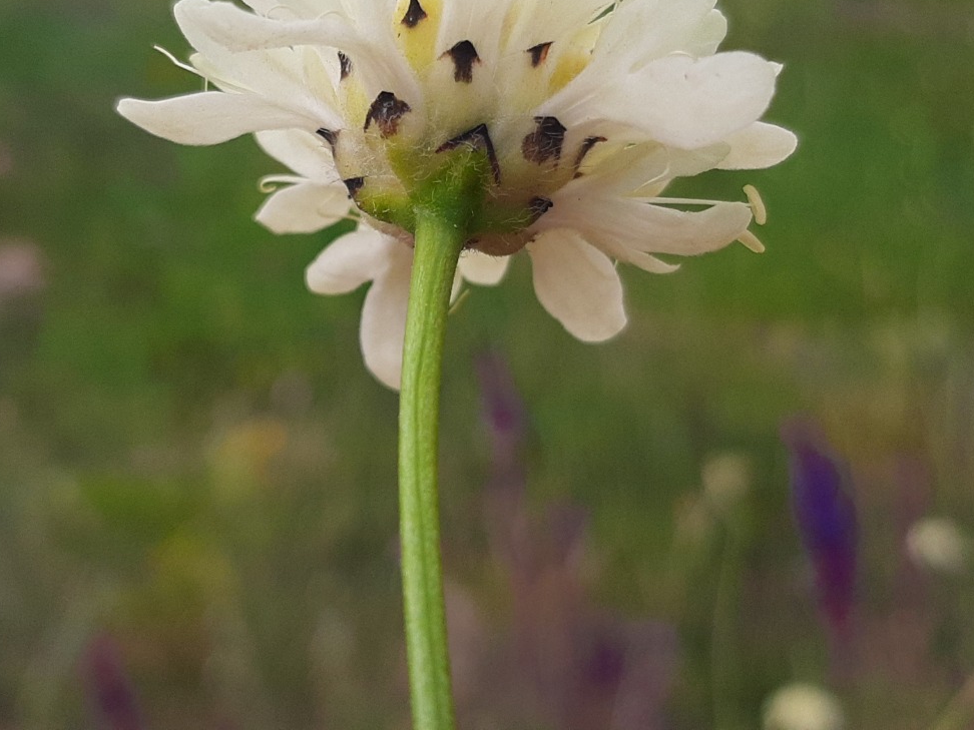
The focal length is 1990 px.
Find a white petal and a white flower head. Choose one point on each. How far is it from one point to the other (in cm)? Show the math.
White petal: pixel (299, 33), depth ≈ 11.7 cm
White flower head: pixel (477, 87), depth ≈ 12.3 cm
Gap across the image ≈ 1.1 cm
Depth gap = 12.3 − 11.7 = 0.6 cm
Distance = √(gap across the image² + depth gap²) = √(1.1² + 0.6²) = 1.3 cm
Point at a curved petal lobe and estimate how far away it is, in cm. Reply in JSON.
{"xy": [210, 117], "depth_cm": 12.5}
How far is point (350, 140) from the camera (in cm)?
12.5
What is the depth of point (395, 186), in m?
0.123
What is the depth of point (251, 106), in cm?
12.7
